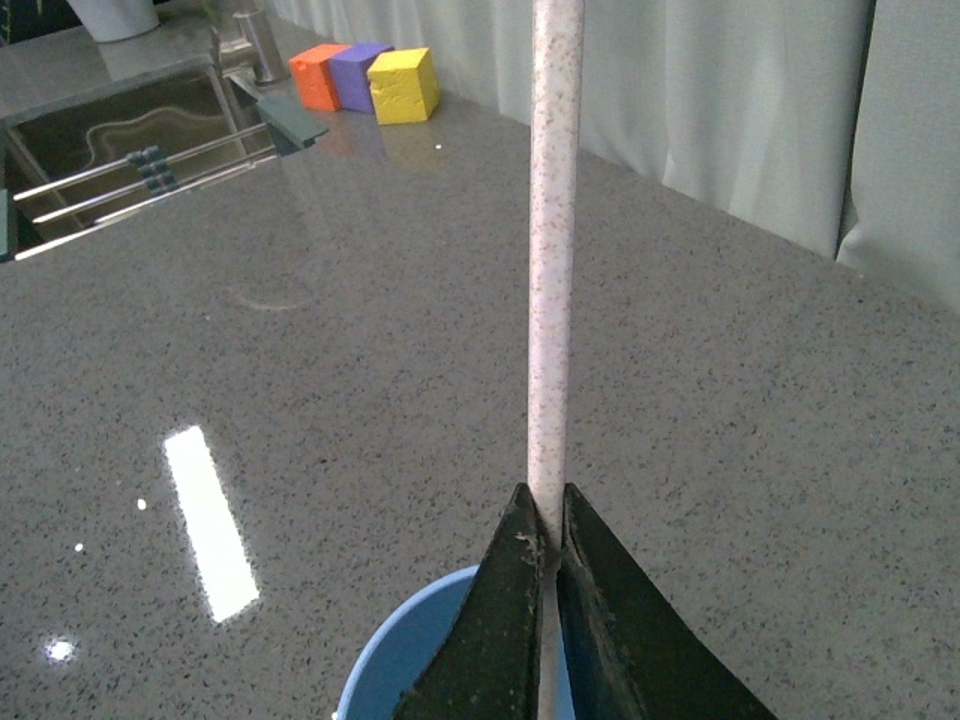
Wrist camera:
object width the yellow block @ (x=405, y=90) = 7.7 cm.
